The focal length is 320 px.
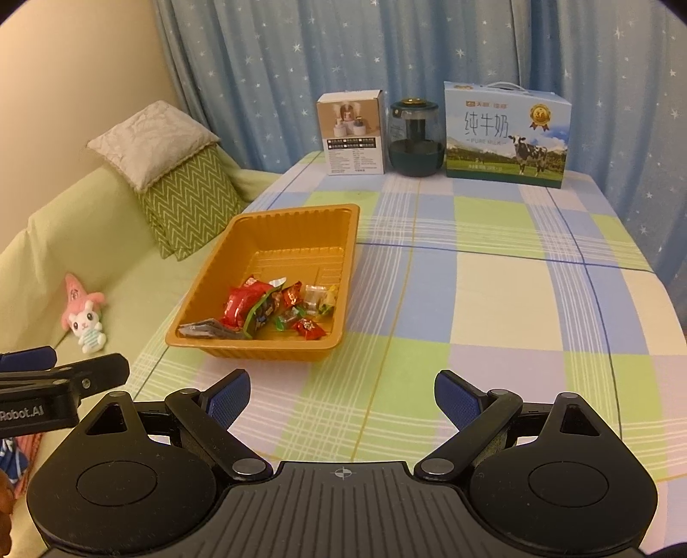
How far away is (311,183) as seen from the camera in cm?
69.8

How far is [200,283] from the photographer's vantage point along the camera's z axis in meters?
0.400

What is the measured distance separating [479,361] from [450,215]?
299mm

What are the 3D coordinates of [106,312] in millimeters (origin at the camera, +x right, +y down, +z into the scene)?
(-920, 61, 1015)

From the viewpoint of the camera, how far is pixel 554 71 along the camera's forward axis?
1.751 ft

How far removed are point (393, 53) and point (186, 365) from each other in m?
0.949

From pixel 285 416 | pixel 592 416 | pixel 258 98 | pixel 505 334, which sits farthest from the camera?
pixel 258 98

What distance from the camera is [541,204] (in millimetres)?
530

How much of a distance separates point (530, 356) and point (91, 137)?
164.3 cm

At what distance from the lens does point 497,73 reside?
0.564m

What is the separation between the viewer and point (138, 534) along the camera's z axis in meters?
0.033

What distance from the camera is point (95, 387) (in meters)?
0.126

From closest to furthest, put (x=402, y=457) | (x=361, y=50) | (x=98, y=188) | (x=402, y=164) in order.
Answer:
1. (x=402, y=457)
2. (x=402, y=164)
3. (x=361, y=50)
4. (x=98, y=188)

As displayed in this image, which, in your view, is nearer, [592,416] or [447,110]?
[592,416]

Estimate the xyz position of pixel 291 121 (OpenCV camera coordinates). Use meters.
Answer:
(-0.201, -0.703, 1.147)

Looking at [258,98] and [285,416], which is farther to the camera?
[258,98]

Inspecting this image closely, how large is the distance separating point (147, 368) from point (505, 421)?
449mm

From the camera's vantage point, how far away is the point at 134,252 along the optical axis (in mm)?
1152

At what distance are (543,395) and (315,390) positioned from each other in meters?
0.250

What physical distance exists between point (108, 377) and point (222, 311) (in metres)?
0.296

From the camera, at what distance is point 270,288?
0.423 m

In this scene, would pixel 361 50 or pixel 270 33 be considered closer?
pixel 361 50

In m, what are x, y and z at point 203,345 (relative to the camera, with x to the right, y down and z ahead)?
(-0.148, 0.052, 0.321)
